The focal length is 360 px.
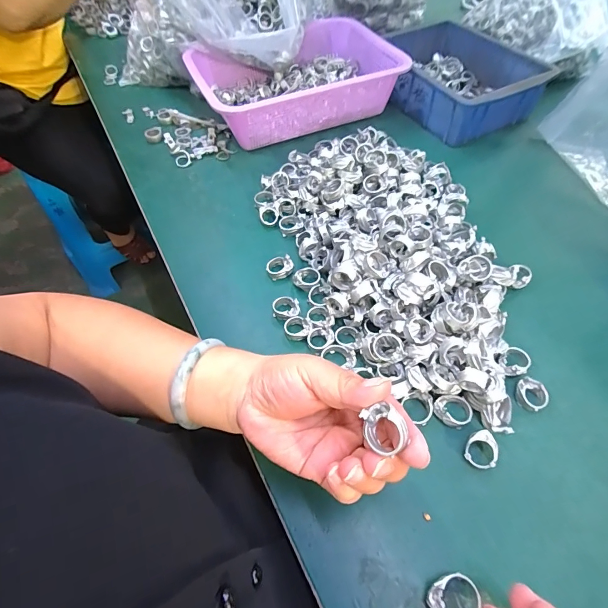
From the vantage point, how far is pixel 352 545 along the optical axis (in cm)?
26.2

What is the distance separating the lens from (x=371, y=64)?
56.8 cm

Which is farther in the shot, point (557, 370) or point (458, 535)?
point (557, 370)

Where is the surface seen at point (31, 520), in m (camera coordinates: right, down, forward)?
(-0.110, 0.087, 0.146)

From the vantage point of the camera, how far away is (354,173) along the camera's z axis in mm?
430

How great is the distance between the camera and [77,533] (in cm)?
15.3

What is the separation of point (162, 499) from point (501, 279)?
1.143 ft

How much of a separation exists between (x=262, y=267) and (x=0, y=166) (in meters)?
1.918

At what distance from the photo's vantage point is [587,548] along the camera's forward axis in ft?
0.822

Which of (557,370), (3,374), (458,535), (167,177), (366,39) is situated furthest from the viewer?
(366,39)

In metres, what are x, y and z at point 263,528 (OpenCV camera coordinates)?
(-0.030, 0.166, 0.270)

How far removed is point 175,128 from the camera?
1.863 feet

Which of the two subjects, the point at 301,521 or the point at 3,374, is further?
the point at 301,521

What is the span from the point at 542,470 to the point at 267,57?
62.4 centimetres

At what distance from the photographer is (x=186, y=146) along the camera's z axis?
53.8cm

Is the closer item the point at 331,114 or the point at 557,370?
the point at 557,370

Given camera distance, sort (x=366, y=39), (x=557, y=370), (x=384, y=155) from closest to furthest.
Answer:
1. (x=557, y=370)
2. (x=384, y=155)
3. (x=366, y=39)

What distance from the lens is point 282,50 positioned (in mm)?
531

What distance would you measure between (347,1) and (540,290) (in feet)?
1.958

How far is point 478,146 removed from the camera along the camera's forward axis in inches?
20.84

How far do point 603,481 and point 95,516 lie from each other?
343 mm

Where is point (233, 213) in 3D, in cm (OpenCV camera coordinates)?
(-9.1, -11.6, 45.9)

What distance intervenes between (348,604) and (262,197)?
16.40 inches
